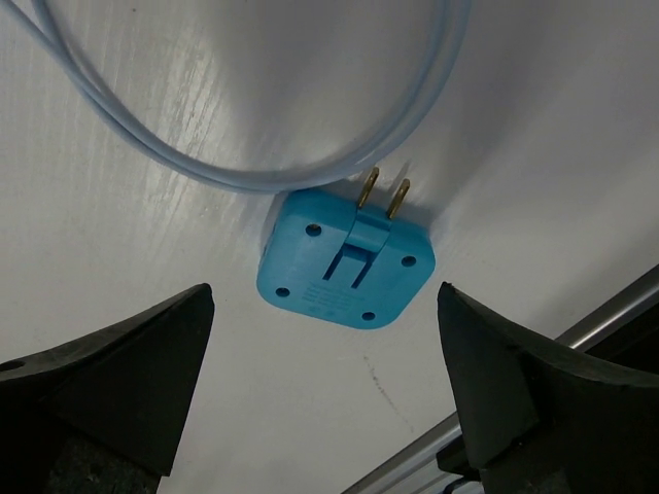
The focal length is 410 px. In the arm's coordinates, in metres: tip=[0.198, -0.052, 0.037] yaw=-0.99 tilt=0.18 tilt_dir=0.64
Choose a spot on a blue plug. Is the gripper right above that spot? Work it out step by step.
Blue plug: pixel (342, 262)
Where the gripper would land: (324, 269)
Offset right in the image ≈ 0.007 m
Offset up in the image ≈ 0.003 m
Image right, in the arm's axes = (cos(yaw), sin(yaw)) = (cos(-0.99), sin(-0.99)) = (0.549, -0.836)
Image up, in the arm's axes = (-sin(yaw), cos(yaw)) = (0.836, 0.549)
Move = offset right · image right + offset up · image up = 0.007 · (0.549, -0.836) + 0.003 · (0.836, 0.549) = (0.006, -0.004) m
Goal = tip + move = (0.198, -0.052) + (0.006, -0.004) = (0.204, -0.056) m
Length of the move = √(0.006² + (-0.004)²) = 0.007 m
Lined up (within 0.02 m)? 0.007 < 0.02, so yes
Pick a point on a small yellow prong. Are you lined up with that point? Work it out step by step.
Small yellow prong: pixel (396, 201)
Where the gripper would land: (324, 269)
Offset right in the image ≈ 0.027 m
Offset up in the image ≈ 0.022 m
Image right, in the arm's axes = (cos(yaw), sin(yaw)) = (cos(-0.99), sin(-0.99)) = (0.549, -0.836)
Image up, in the arm's axes = (-sin(yaw), cos(yaw)) = (0.836, 0.549)
Move = offset right · image right + offset up · image up = 0.027 · (0.549, -0.836) + 0.022 · (0.836, 0.549) = (0.033, -0.010) m
Goal = tip + move = (0.198, -0.052) + (0.033, -0.010) = (0.231, -0.062) m
Length of the move = √(0.033² + (-0.010)²) = 0.034 m
Lined up (within 0.02 m)? 0.034 ≥ 0.02, so no
